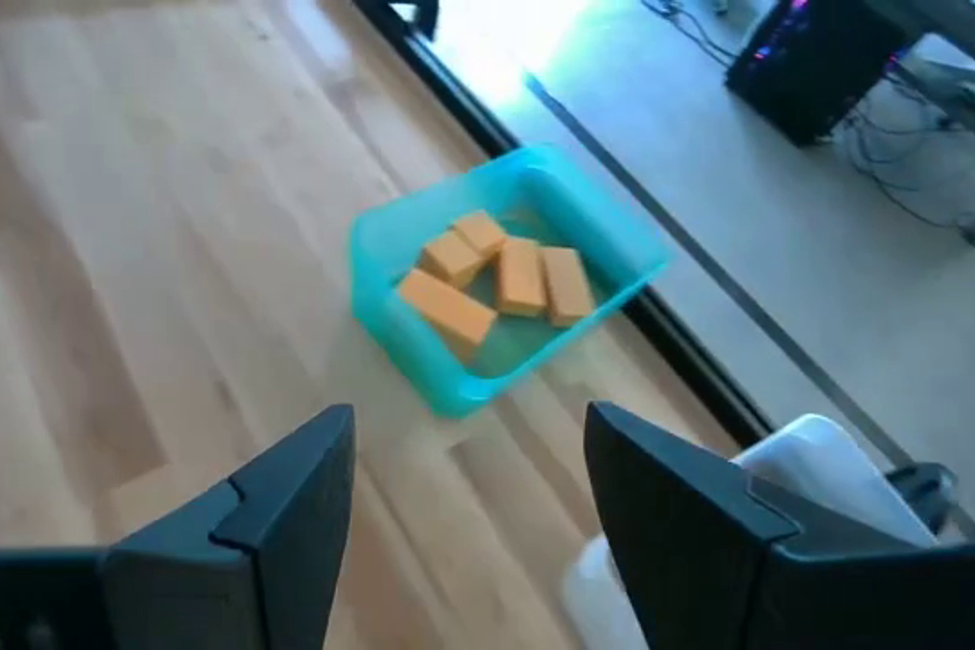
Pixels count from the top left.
How far would the fingers have to move in a straight line to touch the teal bin @ column 419, row 362, in centimetres? A rough figure will do. Answer in a sentence.
Answer: The teal bin @ column 419, row 362 is 22 cm away.
